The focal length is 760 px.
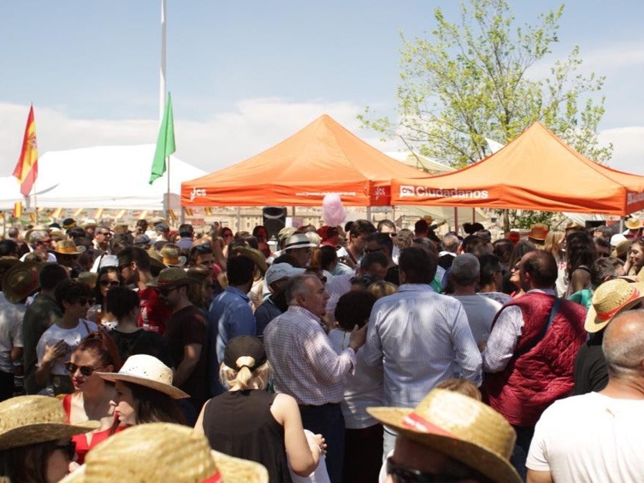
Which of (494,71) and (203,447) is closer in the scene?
(203,447)

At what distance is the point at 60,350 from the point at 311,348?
1.79 m

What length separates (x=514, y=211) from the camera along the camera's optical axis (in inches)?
841

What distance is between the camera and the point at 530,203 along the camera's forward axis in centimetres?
919

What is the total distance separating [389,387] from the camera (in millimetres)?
4605

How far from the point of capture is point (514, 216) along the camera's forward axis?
2021 cm

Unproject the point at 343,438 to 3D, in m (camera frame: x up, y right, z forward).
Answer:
(-1.19, 0.13, 4.60)

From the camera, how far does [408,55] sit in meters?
23.0

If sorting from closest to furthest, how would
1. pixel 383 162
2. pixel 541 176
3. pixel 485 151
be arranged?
pixel 541 176, pixel 383 162, pixel 485 151

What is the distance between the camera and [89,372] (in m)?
3.79

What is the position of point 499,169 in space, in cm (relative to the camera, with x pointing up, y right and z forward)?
(92, 228, 979)

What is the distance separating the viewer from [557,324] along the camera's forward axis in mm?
4346

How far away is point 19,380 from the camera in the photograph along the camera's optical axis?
7.50m

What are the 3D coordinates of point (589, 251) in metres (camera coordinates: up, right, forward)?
(-0.09, 2.44, 6.97)

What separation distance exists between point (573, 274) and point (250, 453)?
3.92 m

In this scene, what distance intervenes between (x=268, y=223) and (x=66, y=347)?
29.9 feet

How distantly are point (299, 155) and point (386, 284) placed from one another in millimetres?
6284

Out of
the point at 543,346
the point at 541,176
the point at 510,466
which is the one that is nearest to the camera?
the point at 510,466

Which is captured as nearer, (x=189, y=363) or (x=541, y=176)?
(x=189, y=363)

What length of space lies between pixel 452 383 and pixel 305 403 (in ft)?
3.85

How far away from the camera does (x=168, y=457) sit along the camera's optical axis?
4.62 feet

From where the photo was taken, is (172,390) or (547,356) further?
(547,356)

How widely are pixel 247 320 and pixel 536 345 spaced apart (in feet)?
6.13
